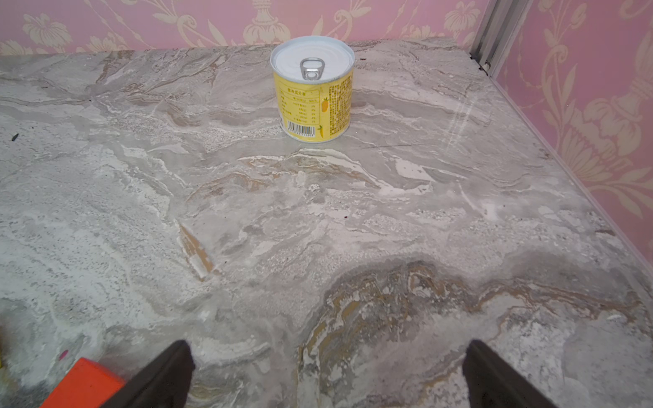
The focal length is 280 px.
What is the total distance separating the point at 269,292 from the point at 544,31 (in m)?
0.420

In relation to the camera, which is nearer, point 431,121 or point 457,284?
point 457,284

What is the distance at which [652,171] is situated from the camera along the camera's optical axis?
24.3 centimetres

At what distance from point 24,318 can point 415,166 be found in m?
0.296

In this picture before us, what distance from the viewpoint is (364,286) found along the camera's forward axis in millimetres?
191

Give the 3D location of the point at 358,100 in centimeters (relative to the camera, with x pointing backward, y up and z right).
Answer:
(-31.3, 10.8, 3.6)

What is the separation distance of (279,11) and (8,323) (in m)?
0.383

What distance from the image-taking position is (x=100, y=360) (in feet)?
0.531

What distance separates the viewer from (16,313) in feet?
0.578

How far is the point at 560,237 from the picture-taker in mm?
215

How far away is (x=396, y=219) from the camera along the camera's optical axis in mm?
222

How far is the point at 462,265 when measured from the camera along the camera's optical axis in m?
0.200

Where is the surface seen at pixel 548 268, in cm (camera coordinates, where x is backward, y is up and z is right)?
(-20.0, -4.2, 15.6)

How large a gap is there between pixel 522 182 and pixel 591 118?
0.130 metres

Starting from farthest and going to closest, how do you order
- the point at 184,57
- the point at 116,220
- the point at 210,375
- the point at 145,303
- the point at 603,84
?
the point at 184,57, the point at 603,84, the point at 116,220, the point at 145,303, the point at 210,375

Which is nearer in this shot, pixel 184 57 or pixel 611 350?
pixel 611 350

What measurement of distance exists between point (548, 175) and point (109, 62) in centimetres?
51.1

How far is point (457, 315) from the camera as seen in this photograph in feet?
0.593

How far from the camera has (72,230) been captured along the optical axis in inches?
8.38

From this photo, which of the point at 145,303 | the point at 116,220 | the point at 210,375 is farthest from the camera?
the point at 116,220

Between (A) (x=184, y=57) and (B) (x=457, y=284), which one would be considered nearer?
(B) (x=457, y=284)

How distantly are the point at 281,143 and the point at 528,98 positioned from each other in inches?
13.22

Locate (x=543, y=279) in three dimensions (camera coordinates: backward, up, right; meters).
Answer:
(-0.196, -0.048, 0.149)
